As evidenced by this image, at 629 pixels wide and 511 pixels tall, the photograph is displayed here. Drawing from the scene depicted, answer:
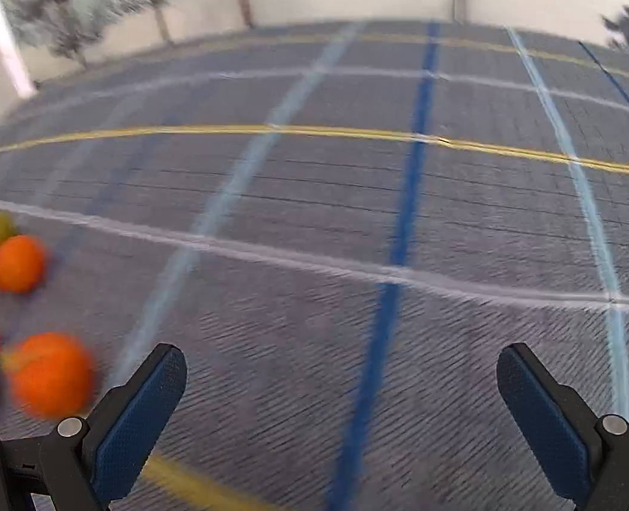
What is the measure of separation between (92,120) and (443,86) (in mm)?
381

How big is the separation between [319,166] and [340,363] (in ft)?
0.41

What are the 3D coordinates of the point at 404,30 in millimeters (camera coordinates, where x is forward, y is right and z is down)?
(386, 106, -275)

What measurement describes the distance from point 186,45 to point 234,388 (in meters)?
0.55

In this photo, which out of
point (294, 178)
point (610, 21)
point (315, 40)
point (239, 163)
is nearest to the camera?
point (294, 178)

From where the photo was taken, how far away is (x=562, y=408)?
67 millimetres

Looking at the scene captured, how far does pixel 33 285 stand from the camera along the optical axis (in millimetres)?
189

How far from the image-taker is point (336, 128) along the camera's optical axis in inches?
9.72

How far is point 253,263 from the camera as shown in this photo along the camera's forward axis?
0.581ft

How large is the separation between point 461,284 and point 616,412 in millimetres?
89

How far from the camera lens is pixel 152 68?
0.45 m

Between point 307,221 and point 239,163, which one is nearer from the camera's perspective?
point 307,221

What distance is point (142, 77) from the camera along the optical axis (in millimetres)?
428

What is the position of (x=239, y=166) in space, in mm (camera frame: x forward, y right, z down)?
(233, -49, -57)

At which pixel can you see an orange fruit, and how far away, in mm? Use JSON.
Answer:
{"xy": [51, 375], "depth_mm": 120}

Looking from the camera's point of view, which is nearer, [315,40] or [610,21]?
[315,40]

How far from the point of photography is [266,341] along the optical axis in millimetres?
149

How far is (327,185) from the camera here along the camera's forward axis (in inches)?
8.16
